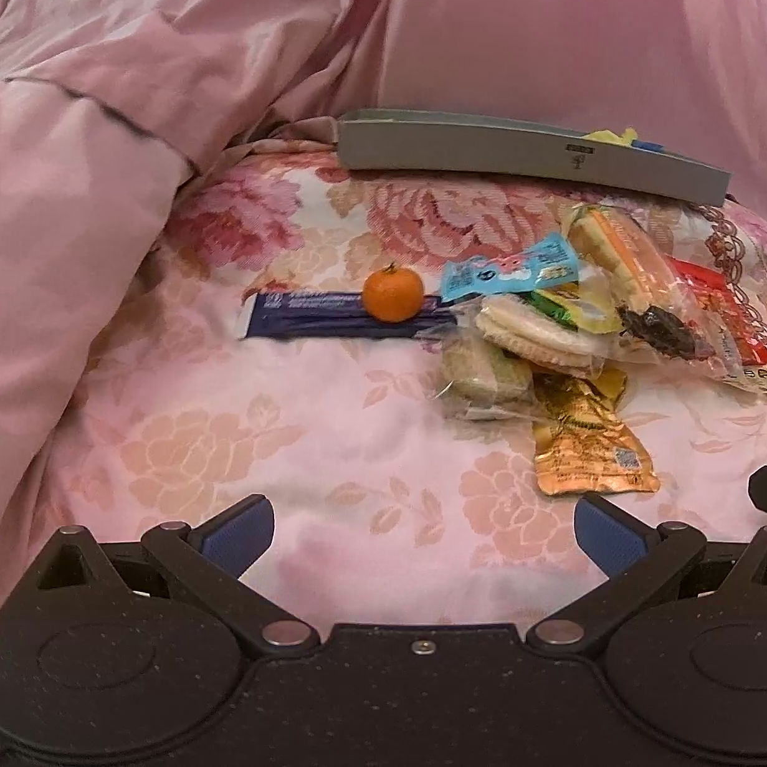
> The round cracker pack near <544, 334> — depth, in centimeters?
Looks like 23.2 centimeters.
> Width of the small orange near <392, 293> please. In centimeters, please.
3.7 centimeters or so.
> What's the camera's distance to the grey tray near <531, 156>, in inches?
12.3 inches, roughly.
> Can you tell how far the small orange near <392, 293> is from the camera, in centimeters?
Somewhere near 26.0 centimeters.
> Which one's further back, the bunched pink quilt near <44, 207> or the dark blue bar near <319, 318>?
The dark blue bar is more distant.
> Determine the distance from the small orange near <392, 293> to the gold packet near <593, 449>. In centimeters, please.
Just about 13.7 centimeters.
